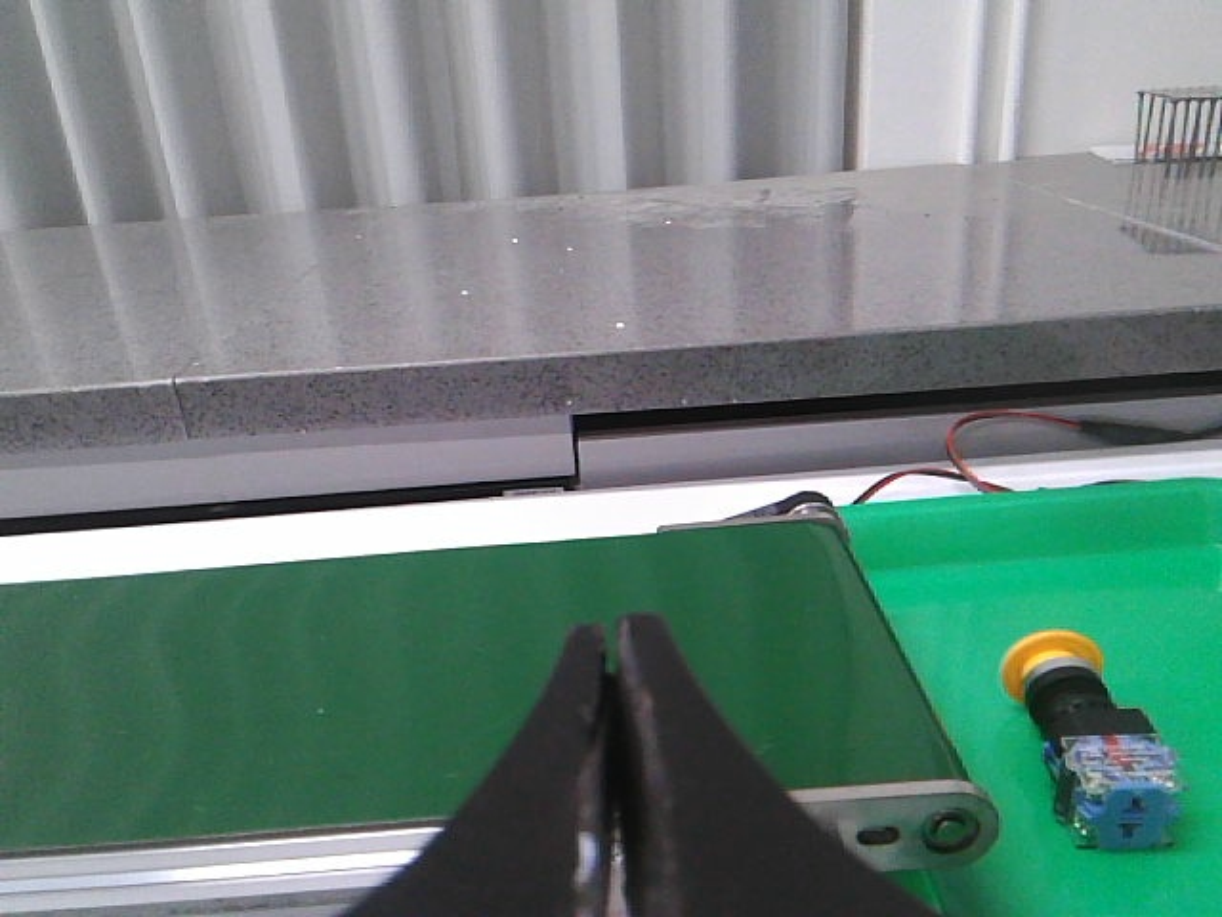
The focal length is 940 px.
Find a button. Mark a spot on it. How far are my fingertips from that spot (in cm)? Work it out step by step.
Where the fingertips would meet: pixel (629, 694), depth ≈ 11.7 cm
Button: pixel (1079, 736), depth ≈ 32.4 cm
Forward = object depth - fingertip depth = 32.4 - 11.7 = 20.7 cm
Right of the fingertips ≈ 15.9 cm
Down from the fingertips ≈ 7.0 cm
Distance = √(forward² + right² + down²) = √(20.7² + 15.9² + 7.0²) = 27.0 cm
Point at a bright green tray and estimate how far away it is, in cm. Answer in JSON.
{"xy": [1068, 553], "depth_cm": 48.0}
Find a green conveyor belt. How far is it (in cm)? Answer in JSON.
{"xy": [382, 669], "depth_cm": 32.6}
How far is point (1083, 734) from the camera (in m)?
0.325
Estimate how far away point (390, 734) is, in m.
0.297
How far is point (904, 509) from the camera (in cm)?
47.9
